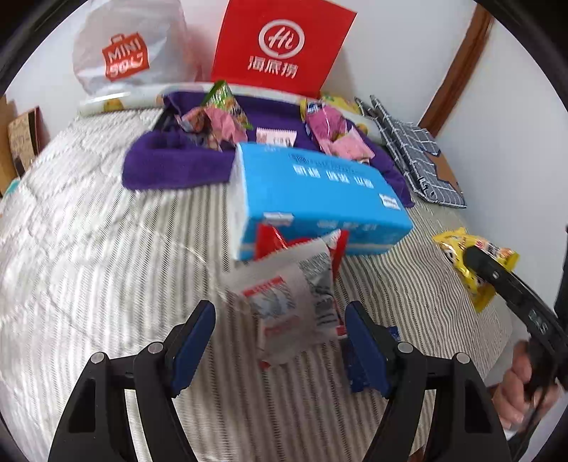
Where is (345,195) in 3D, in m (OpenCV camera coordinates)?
(0.049, -0.038, 0.155)

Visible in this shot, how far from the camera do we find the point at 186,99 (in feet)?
0.865

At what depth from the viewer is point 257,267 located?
0.120 m

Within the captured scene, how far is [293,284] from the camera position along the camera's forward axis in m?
0.118

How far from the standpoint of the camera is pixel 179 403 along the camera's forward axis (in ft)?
0.315

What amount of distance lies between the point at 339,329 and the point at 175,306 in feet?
0.370

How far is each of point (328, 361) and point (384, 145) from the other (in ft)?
1.596

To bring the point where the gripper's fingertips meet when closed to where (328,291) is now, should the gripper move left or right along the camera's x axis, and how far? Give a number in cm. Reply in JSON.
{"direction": "right", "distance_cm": 3.0}

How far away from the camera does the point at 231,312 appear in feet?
0.461

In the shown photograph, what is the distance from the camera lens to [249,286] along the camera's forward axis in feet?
0.373

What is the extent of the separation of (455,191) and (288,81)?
0.474m

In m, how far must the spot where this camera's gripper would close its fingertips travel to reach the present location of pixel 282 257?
0.029

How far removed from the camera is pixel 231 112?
252 millimetres

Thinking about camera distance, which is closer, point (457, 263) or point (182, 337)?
point (182, 337)

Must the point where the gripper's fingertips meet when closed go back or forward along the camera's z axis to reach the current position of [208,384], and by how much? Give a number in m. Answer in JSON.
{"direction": "back", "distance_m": 0.021}

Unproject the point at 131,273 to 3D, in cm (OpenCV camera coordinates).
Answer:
(-10.9, 1.9, 13.3)

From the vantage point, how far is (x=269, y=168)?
0.483 ft

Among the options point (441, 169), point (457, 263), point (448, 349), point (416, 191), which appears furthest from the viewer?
point (441, 169)

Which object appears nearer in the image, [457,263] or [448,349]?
[457,263]

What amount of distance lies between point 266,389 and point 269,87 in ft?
1.523

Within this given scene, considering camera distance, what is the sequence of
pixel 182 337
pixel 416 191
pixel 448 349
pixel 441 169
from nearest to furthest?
1. pixel 182 337
2. pixel 448 349
3. pixel 416 191
4. pixel 441 169

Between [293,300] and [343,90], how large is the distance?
0.604m

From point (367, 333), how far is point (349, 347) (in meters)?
0.075

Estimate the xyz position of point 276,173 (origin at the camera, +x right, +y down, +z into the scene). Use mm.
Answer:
(-3, -51, 146)

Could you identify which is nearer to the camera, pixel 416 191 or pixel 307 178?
pixel 307 178

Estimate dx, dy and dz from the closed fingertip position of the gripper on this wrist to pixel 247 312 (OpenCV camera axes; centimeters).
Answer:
(-2.2, 1.0, 1.3)

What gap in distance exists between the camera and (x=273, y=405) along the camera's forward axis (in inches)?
4.41
